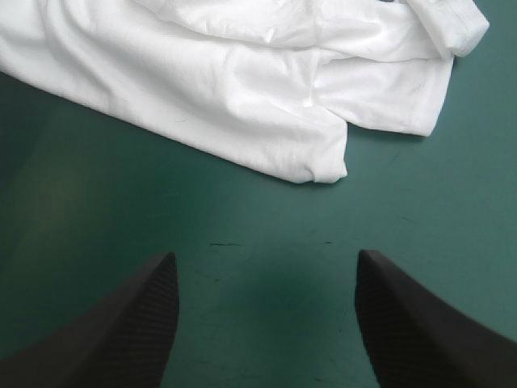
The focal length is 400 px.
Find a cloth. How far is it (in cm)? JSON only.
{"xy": [255, 82], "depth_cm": 31.0}
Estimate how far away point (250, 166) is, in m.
0.29
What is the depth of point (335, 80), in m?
0.31
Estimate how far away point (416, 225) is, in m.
0.29
